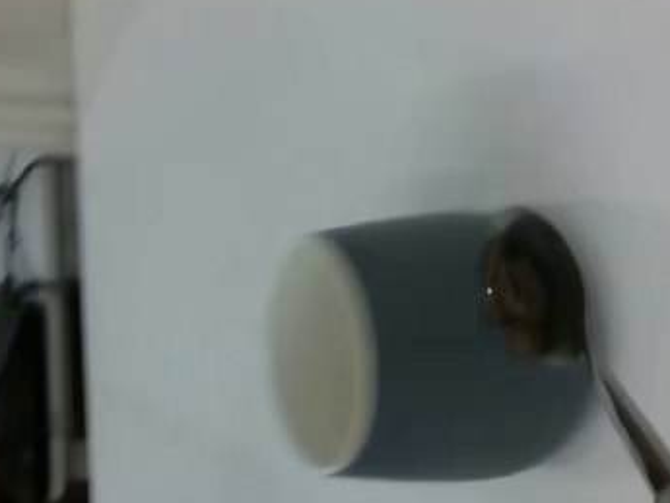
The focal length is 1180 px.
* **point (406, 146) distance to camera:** 49.5 centimetres
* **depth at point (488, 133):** 44.4 centimetres
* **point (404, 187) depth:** 49.8 centimetres
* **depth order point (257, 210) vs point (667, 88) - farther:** point (257, 210)
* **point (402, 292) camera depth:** 35.8 centimetres
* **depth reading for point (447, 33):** 46.6 centimetres
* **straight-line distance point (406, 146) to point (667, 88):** 15.0 centimetres
